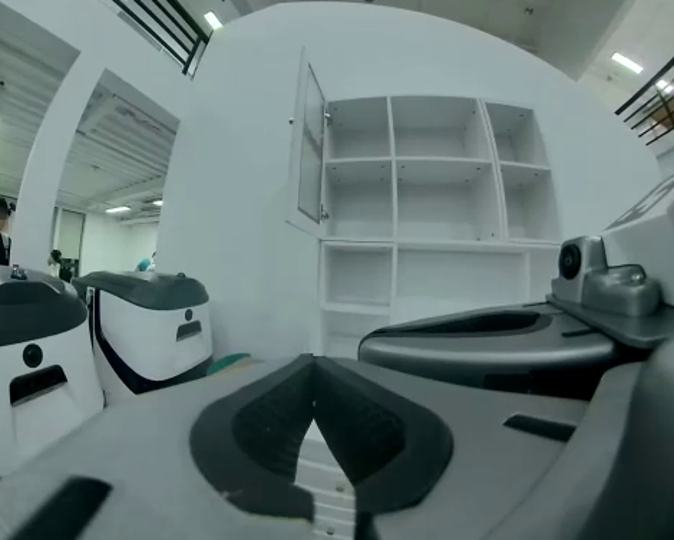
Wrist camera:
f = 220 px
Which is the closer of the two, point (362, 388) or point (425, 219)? point (362, 388)
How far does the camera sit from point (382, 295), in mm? about 983 mm
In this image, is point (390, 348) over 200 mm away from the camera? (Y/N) N
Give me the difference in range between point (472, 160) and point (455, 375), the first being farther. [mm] about 635 mm
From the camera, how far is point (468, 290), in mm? about 924 mm
